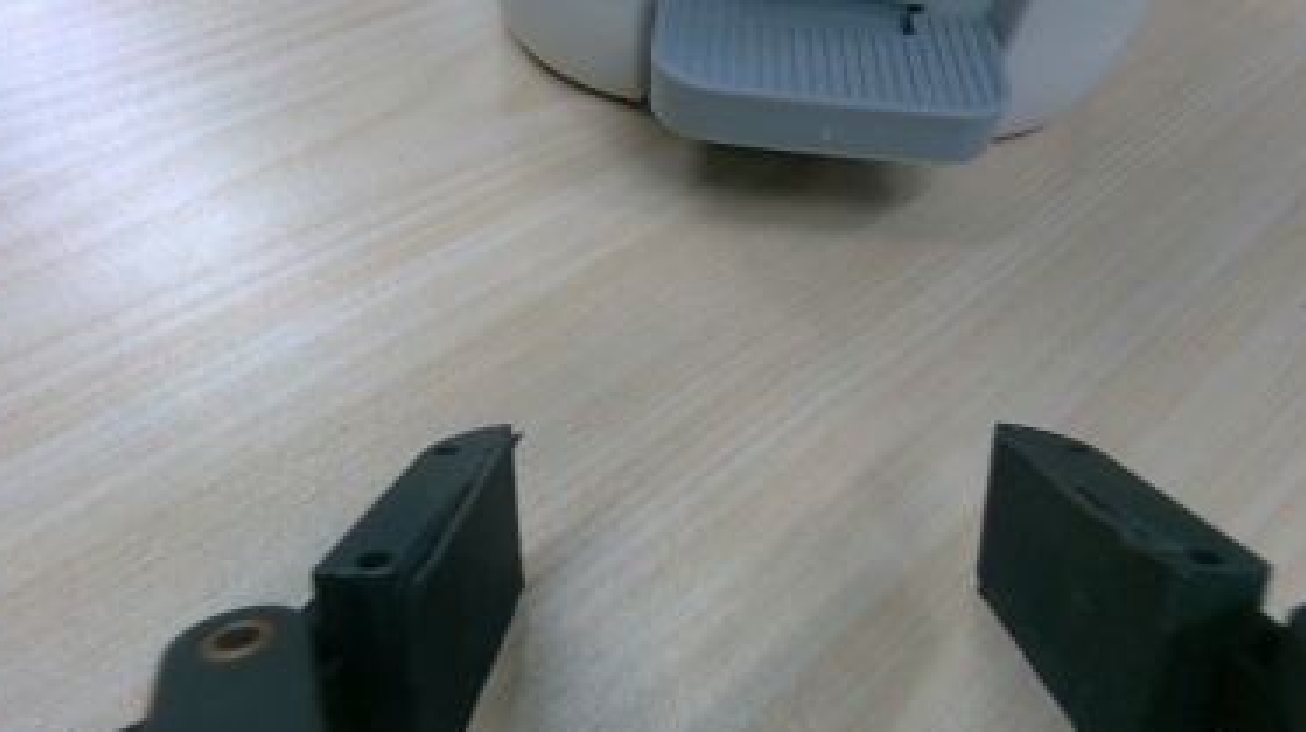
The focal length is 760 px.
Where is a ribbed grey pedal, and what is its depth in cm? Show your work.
Pixel: (824, 78)
Opposite edges: (653, 80), (1003, 80)
Span in pixels = 1003 − 653 = 350 px
True span ≈ 6.7 cm
Depth = focal length × true span ÷ span in pixels = 760 × 6.7 ÷ 350 = 14.5 cm
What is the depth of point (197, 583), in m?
0.11
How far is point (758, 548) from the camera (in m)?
0.12
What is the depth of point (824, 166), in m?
0.17
